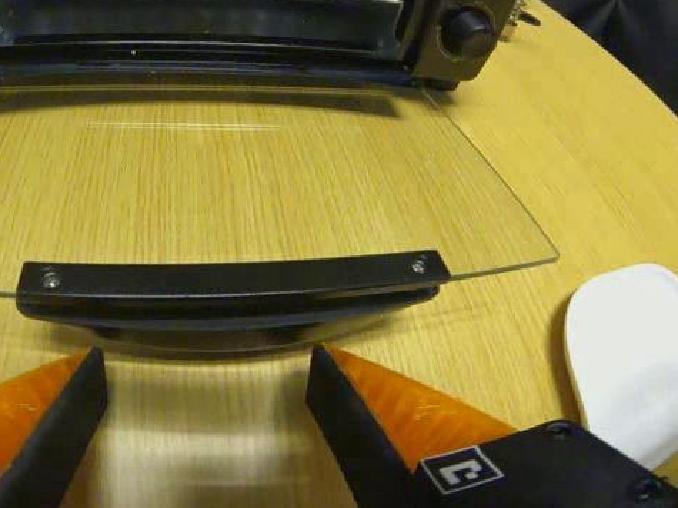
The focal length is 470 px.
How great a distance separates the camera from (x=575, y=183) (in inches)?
10.27

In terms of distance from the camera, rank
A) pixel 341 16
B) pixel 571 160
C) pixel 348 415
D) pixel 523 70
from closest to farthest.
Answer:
pixel 348 415 < pixel 341 16 < pixel 571 160 < pixel 523 70

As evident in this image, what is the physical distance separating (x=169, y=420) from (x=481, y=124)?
0.249m

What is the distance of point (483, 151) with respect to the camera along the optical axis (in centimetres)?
25.3

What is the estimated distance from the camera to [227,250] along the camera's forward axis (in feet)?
0.573

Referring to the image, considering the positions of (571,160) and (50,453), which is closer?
(50,453)

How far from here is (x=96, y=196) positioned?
0.561 feet

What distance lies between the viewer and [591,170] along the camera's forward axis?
0.905 feet

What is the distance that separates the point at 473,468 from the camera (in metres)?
0.082

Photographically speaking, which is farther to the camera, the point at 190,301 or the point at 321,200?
the point at 321,200

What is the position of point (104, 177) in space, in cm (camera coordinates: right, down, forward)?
(-10.2, -3.6, 17.8)

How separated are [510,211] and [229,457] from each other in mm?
182

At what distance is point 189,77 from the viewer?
219mm

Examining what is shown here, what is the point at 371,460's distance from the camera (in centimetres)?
10.1

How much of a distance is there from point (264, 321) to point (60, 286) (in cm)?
6.2

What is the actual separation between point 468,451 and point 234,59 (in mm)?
224

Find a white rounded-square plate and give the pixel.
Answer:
(640, 357)

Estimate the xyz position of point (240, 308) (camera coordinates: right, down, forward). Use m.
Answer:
(-0.029, 0.019, 0.136)
